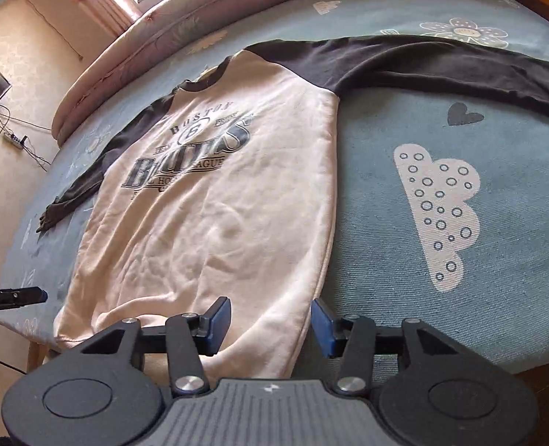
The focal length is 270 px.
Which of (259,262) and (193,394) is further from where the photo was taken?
(259,262)

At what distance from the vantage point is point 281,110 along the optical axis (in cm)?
31.3

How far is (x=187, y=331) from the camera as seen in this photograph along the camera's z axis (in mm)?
87

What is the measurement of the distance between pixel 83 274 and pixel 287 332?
32.0 cm

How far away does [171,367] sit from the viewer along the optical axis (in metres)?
0.062

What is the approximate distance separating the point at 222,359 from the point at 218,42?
803 millimetres

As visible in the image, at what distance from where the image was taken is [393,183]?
0.681 feet

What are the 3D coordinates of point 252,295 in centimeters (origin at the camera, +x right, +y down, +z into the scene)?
(-1.8, 5.7, 21.0)

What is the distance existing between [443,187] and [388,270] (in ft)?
0.275

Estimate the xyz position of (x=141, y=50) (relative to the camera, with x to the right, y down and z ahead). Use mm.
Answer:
(-530, -709, 847)

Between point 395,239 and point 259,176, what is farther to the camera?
point 259,176

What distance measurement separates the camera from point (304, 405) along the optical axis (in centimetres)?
4.6

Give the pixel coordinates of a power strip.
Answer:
(13, 138)

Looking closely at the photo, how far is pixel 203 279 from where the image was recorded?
23.7cm

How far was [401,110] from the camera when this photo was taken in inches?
9.54

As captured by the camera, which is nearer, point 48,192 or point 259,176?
point 259,176

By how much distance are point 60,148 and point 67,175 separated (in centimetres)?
71.8

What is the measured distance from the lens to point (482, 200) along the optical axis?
0.539 ft
